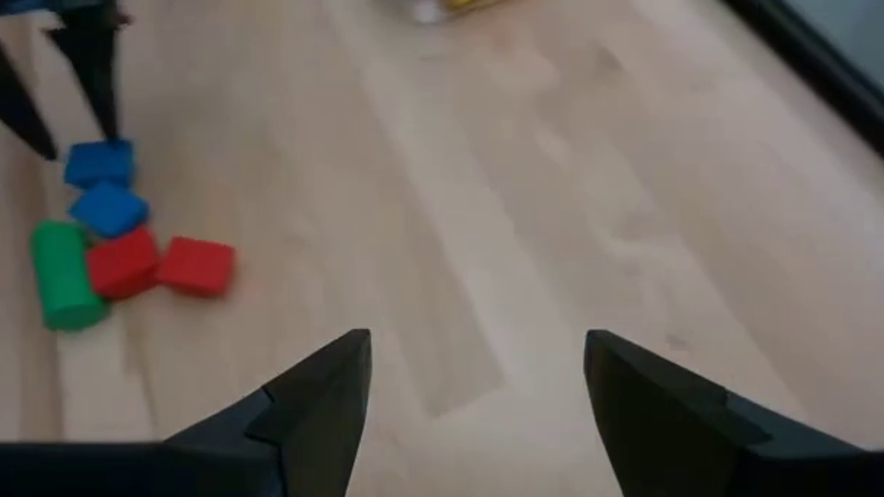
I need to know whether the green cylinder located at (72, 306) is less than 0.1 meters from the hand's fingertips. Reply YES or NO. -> NO
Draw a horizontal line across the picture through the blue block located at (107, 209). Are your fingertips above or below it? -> below
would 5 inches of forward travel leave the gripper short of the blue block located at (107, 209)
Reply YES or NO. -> YES
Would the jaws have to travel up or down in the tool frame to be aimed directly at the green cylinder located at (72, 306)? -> down
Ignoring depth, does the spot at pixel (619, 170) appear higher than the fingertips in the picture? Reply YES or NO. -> YES
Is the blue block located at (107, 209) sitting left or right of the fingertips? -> left
